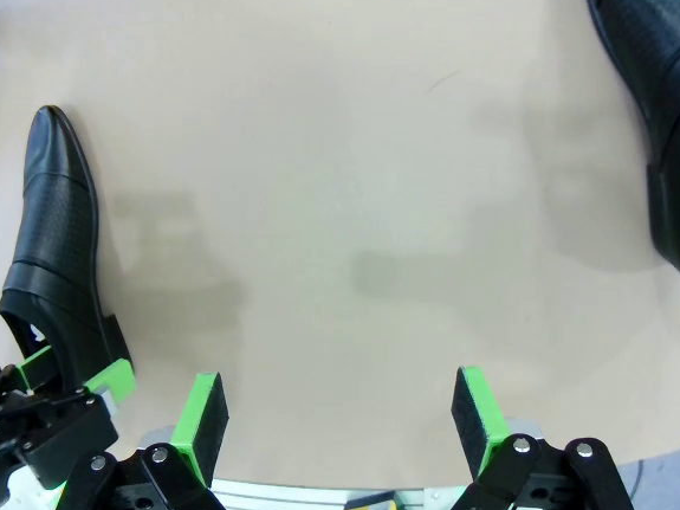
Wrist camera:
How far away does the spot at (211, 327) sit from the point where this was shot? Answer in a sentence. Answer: The spot at (211, 327) has a depth from the camera of 33.4 centimetres.
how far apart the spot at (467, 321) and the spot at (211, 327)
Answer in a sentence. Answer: The spot at (467, 321) and the spot at (211, 327) are 19.9 centimetres apart.
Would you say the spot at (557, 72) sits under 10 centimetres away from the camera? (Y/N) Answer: N
